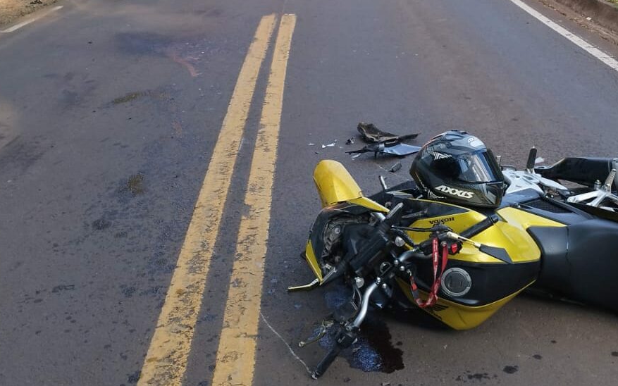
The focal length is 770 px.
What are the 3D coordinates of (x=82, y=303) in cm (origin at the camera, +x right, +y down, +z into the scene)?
(-107, 52, 391)

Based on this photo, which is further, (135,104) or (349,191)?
(135,104)

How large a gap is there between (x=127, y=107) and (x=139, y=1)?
624 cm

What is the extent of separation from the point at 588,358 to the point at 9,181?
161 inches

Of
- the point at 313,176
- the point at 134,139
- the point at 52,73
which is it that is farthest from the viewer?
the point at 52,73

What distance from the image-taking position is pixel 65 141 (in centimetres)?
625

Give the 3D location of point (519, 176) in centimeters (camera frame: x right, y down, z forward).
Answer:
(107, -8, 381)

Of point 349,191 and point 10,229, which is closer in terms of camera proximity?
point 349,191

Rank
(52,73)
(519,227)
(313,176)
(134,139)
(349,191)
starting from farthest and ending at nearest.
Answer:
(52,73) > (134,139) > (313,176) > (349,191) > (519,227)

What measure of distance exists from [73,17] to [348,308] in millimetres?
9671

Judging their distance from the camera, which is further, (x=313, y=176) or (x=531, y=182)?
(x=313, y=176)

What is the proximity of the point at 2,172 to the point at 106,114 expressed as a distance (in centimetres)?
128

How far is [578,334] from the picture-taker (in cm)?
333

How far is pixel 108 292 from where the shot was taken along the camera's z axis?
3976 millimetres

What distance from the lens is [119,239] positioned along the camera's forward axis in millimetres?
4518

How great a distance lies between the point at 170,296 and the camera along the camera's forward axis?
12.7ft

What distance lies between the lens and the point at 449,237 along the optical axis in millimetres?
3086

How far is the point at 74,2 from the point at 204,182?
9.15 meters

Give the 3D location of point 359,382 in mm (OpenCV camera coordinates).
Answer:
(211, 765, 3178)

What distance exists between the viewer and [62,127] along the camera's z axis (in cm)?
659

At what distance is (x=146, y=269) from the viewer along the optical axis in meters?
4.15

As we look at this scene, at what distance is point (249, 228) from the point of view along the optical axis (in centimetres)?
448

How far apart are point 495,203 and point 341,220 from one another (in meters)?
0.76
